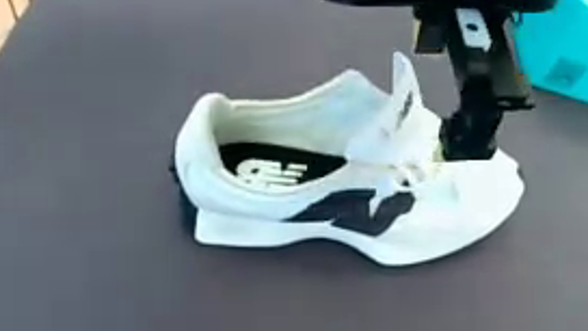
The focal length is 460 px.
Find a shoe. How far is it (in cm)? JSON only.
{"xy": [346, 180], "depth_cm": 30.6}
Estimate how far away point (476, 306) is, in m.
0.384
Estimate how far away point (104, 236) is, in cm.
34.3
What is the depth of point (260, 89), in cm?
43.2
